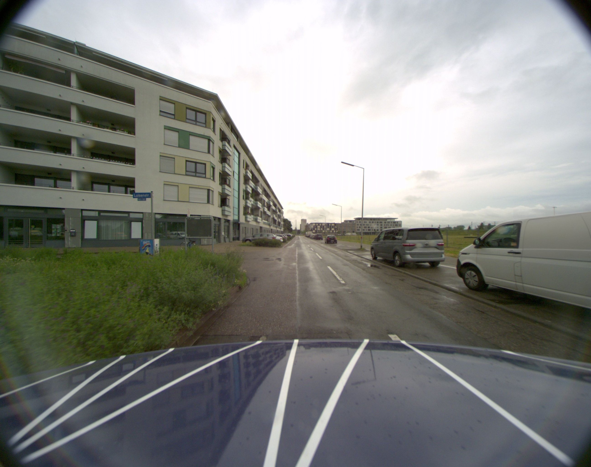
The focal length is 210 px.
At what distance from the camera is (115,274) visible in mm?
5266

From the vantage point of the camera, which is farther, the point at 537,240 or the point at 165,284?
the point at 537,240

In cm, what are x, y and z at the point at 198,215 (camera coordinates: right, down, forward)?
(-1070, -217, 2262)

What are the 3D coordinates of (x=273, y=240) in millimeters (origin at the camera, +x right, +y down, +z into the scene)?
(-2630, 545, 23462)

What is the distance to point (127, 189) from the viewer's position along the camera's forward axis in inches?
842

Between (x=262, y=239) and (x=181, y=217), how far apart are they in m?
9.15

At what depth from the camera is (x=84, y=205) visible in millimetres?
17603

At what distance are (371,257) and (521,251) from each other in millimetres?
8617

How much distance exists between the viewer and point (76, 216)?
686 inches

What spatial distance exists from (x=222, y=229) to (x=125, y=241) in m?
9.89

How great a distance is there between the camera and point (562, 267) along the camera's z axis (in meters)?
3.73

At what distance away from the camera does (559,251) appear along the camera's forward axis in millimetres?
3804

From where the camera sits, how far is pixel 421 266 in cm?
1027

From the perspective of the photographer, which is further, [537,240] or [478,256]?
[478,256]

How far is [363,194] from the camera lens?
830 inches

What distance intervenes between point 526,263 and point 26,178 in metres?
33.3

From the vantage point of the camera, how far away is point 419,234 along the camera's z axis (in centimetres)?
913

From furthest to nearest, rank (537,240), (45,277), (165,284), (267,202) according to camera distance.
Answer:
(267,202) → (45,277) → (537,240) → (165,284)

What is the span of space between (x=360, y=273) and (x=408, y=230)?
3.04m

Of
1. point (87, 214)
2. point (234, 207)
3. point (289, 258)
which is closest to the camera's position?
point (289, 258)

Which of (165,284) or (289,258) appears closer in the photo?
(165,284)

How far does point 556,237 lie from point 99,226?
26835 millimetres

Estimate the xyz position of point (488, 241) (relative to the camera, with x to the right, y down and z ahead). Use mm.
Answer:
(4806, 148, 5192)
